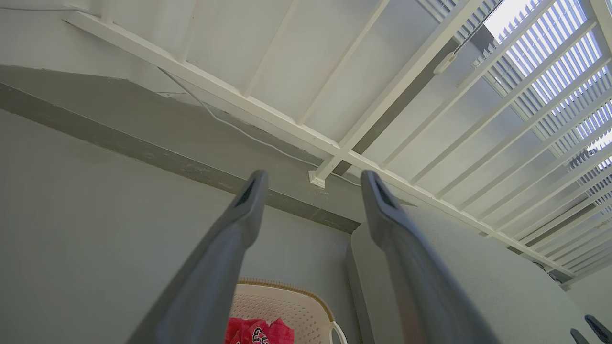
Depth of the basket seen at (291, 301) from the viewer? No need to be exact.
0.49 m
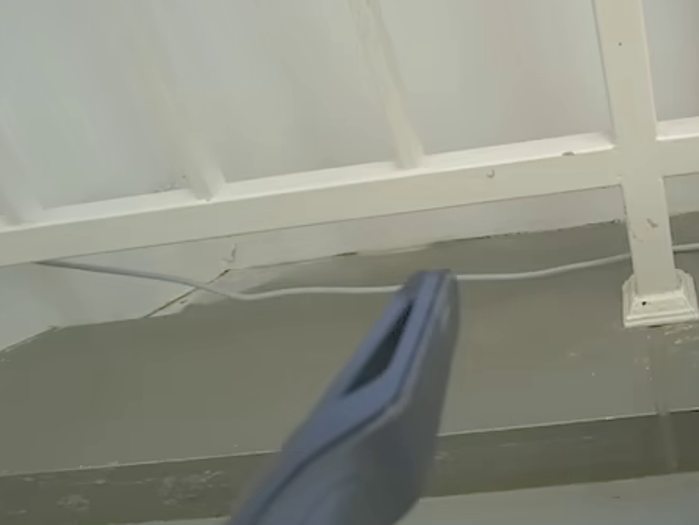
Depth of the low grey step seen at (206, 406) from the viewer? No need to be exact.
0.81 m
